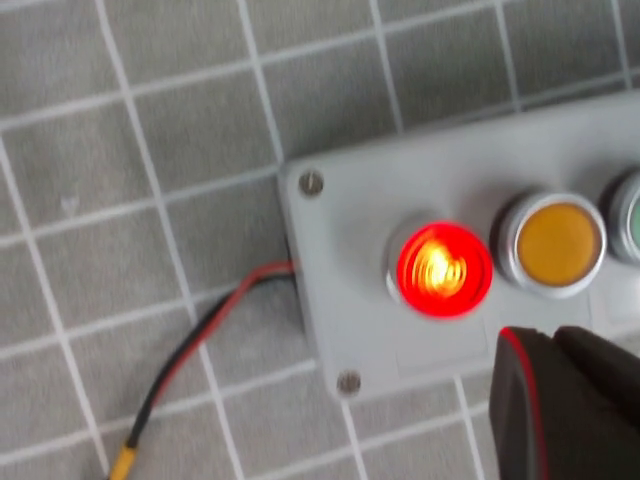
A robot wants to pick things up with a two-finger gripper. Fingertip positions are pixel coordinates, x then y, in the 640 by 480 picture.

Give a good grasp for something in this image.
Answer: [[517, 328], [567, 154]]

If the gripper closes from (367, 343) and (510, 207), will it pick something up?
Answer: Yes

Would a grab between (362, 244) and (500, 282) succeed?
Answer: Yes

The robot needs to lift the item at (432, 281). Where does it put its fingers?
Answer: [[393, 341], [472, 188]]

